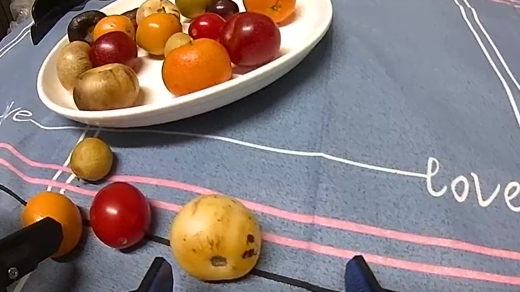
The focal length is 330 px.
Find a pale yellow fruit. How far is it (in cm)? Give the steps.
Location: (215, 237)
Edge pixels: (169, 242), (261, 232)
Apparent size = √((261 - 169)² + (242 - 232)²) = 93 px
Real size ≈ 3.7 cm
Depth = focal length × real size / apparent size = 330 × 3.7 / 93 = 13.1 cm
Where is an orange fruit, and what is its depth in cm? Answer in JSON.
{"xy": [51, 204], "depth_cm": 14.3}
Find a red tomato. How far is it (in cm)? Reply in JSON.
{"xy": [119, 214], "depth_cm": 14.1}
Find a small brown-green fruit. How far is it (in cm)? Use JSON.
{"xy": [92, 160], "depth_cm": 17.3}
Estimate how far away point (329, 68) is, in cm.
22.0
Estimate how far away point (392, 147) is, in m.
0.173
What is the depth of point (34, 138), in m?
0.220
